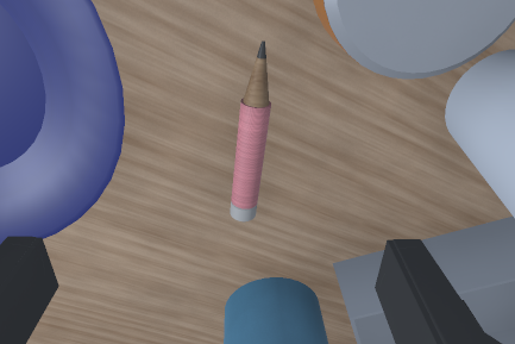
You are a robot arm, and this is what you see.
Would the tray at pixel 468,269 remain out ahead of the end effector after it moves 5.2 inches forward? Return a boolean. False
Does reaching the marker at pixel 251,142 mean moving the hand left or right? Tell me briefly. right
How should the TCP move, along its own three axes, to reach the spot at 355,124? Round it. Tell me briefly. Approximately 3 inches right, 0 inches up and 4 inches forward.
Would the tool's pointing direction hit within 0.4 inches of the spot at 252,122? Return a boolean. False
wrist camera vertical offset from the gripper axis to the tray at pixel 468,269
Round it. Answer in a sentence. I'd say 3 inches down.
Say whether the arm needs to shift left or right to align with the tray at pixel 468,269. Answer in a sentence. That's right.
